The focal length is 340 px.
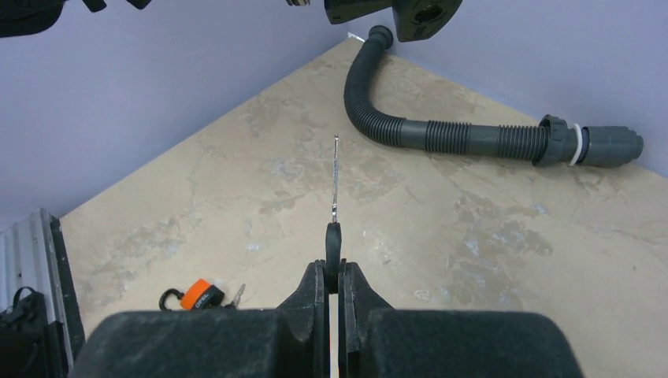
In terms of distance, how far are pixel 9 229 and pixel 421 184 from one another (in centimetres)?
73.7

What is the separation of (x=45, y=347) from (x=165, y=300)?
0.561 feet

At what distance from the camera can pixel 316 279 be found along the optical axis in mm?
113

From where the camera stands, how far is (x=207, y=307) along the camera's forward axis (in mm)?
434

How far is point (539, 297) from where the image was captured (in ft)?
1.23

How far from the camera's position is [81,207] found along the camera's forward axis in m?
0.63

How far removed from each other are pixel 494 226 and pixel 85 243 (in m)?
0.64

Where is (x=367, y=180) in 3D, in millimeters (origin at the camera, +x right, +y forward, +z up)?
(42, 525, 19)

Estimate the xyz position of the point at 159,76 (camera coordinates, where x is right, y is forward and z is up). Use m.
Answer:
(-0.331, 0.623, 0.213)

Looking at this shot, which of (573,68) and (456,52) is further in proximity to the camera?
(456,52)

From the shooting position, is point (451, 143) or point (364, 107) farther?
point (364, 107)

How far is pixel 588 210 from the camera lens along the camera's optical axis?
42.3 centimetres

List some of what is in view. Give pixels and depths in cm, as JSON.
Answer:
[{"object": "key", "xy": [334, 240], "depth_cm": 13.0}, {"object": "black corrugated hose", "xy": [441, 135], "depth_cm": 49.6}]

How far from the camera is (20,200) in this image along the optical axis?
60.4 cm

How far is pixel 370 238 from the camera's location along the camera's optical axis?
46.4 centimetres

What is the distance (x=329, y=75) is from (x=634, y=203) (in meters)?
0.55

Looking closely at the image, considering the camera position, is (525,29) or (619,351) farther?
(525,29)

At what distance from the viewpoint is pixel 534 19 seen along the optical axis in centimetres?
45.1
